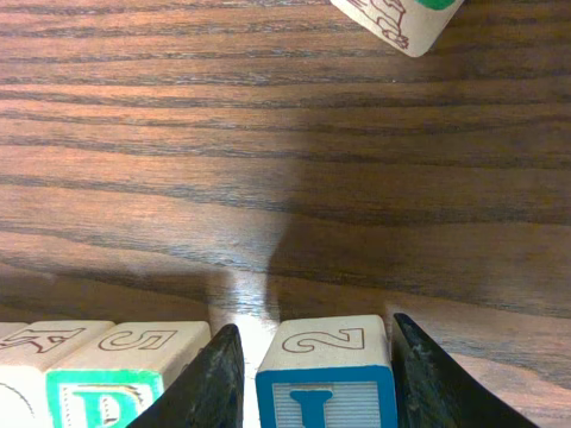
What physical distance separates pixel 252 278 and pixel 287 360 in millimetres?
34

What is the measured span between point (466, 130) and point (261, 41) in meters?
0.06

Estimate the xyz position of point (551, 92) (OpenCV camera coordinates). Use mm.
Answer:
(69, -32, 96)

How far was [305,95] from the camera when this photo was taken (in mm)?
107

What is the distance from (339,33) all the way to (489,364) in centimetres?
10.0

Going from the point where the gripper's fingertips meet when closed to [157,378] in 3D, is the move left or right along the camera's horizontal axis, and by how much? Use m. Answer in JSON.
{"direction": "left", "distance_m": 0.034}

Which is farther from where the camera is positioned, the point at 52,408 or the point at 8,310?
the point at 8,310

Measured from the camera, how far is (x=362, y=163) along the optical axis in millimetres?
106

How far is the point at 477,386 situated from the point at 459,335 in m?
0.05

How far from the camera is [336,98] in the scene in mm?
106

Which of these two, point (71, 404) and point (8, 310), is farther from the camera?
point (8, 310)

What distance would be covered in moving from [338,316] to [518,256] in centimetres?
5.2

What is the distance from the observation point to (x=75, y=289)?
0.410 feet

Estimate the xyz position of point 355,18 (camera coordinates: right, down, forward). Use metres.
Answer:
(0.019, -0.052, 0.102)

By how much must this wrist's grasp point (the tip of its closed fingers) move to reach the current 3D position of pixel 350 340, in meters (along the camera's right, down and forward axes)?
(0.011, -0.004, -0.004)

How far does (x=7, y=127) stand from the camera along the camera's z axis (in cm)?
12.4

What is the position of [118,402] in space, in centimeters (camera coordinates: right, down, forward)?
(-3.9, 4.4, 9.1)

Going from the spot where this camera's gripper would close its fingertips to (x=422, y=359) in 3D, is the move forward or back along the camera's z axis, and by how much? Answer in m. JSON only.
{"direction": "back", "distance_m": 0.025}

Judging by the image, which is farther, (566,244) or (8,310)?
(8,310)

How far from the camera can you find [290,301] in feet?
0.37

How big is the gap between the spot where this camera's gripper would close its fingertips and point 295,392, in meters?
0.01

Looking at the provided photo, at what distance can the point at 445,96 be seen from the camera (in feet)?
0.33

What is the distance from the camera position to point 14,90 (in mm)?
123

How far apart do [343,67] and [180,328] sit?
0.287ft

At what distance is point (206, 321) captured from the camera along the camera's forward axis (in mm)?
118
